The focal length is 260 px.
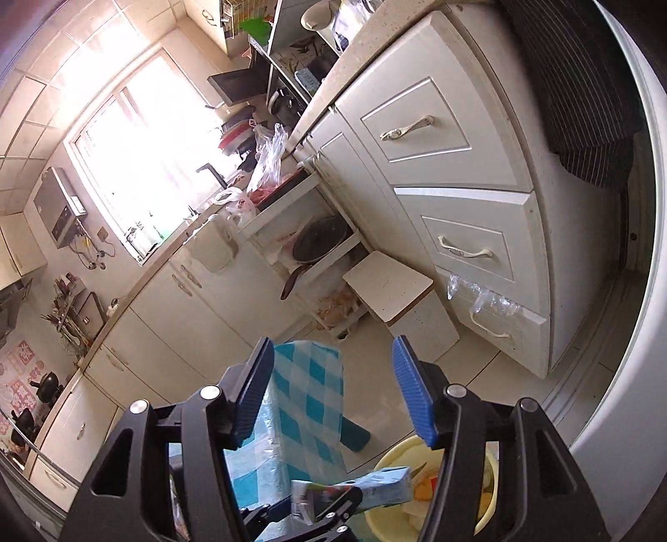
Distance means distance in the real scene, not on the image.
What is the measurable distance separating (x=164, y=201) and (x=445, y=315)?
70.79 inches

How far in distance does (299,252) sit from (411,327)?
585 mm

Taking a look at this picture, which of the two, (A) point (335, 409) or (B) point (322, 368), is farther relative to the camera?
(B) point (322, 368)

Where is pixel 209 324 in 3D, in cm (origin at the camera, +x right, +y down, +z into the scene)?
(-62.4, 22.6, 117.2)

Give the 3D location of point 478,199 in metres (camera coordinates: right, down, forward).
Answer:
(0.198, -0.110, 0.299)

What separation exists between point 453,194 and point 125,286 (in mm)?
2033

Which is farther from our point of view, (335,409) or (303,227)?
(303,227)

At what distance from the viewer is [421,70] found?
0.204 meters

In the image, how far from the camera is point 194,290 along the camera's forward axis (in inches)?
43.38

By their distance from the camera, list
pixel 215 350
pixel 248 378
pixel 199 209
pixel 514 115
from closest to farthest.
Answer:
pixel 248 378, pixel 514 115, pixel 215 350, pixel 199 209

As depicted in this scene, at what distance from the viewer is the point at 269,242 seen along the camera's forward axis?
1092mm

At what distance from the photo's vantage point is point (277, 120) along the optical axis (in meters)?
1.310

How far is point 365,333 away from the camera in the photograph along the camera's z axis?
104.5cm

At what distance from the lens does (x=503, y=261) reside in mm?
334

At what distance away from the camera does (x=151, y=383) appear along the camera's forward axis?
1.165 m

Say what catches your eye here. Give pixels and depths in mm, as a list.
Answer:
- carton [375,488]: 171 mm
- pan rack [317,242]: 1043 mm
- bin [392,459]: 355 mm

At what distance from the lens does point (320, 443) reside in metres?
0.433

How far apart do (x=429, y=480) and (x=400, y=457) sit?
13.7 cm
